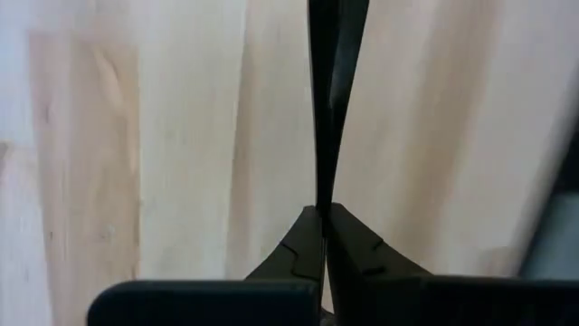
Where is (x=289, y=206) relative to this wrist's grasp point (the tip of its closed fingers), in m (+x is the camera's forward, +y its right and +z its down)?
(0.045, -0.012, 0.003)

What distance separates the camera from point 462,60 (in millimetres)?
145

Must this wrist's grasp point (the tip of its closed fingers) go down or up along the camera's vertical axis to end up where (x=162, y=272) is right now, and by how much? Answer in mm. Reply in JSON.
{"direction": "down", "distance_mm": 37}

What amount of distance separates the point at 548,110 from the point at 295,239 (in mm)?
171

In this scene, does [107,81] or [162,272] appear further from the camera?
[162,272]

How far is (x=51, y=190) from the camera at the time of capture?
0.14m

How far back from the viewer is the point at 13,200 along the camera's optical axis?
134 mm

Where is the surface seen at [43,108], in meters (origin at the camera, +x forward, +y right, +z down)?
(0.125, -0.107, -0.025)

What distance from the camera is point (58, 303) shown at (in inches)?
5.98

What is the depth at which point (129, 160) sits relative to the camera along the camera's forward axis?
13.6 centimetres

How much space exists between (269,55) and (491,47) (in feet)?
0.37

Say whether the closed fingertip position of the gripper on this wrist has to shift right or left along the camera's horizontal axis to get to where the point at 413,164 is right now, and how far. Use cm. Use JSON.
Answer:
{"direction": "right", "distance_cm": 5.6}

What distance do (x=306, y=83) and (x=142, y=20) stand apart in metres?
0.07

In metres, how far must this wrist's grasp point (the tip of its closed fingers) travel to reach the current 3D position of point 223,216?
0.06

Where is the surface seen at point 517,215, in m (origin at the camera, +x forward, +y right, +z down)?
(0.178, 0.139, 0.030)

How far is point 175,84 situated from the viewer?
13.0 centimetres

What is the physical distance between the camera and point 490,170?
16.6 centimetres

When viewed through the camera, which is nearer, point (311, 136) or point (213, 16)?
point (213, 16)

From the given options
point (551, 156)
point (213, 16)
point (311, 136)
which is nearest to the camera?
point (213, 16)

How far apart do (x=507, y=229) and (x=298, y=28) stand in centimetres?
17.3

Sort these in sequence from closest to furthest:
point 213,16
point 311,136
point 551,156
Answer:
point 213,16 < point 311,136 < point 551,156

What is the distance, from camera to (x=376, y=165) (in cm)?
15.5

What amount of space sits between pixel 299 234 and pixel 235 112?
3.04 inches

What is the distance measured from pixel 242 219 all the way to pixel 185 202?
2.9 cm

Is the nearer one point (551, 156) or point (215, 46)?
point (215, 46)

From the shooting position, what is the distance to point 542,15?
145 mm

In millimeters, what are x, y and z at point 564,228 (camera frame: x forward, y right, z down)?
(187, 175, 41)
